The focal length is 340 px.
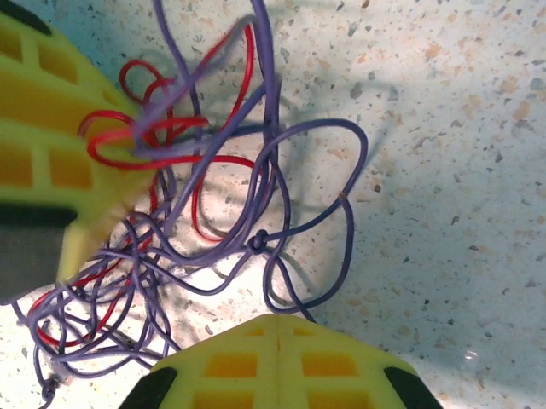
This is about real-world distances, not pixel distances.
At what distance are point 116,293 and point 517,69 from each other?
0.474 feet

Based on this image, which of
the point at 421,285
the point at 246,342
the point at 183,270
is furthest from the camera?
the point at 183,270

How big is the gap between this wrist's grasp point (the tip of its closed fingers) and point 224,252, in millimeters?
29

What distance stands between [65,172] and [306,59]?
6.9cm

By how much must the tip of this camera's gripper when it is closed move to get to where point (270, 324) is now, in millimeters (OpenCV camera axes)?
(-2, -6, -10)

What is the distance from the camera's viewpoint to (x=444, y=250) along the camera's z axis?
0.09 m

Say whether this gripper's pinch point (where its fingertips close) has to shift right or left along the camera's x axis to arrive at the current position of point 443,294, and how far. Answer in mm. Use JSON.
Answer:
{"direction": "right", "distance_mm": 46}

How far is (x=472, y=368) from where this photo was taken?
0.09 meters

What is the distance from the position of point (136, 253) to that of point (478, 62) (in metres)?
0.12

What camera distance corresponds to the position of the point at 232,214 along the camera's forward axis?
108 millimetres

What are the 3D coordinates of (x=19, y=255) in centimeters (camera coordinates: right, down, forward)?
(-5.1, 0.9, 6.6)

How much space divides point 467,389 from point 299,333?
5.7 centimetres

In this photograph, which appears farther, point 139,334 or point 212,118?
point 139,334

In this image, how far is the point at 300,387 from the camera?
5.8cm

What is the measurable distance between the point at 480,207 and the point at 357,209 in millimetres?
32

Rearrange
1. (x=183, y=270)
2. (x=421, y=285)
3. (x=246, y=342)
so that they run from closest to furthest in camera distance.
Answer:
(x=246, y=342) < (x=421, y=285) < (x=183, y=270)

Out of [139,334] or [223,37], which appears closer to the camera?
[223,37]

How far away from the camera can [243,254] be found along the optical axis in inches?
4.28

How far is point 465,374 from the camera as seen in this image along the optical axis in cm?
9.4

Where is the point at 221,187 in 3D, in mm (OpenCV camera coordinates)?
(-17, -6, 108)

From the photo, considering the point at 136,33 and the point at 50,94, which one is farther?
the point at 136,33

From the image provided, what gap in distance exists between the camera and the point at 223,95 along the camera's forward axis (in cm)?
10.3

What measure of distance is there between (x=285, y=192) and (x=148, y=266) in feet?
0.18

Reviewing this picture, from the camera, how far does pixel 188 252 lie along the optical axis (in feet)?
0.38

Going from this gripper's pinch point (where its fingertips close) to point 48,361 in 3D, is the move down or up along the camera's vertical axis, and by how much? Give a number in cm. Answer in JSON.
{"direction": "down", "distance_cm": 3.3}

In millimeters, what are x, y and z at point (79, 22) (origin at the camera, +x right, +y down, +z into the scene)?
(-67, -64, 115)

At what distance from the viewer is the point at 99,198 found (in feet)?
0.26
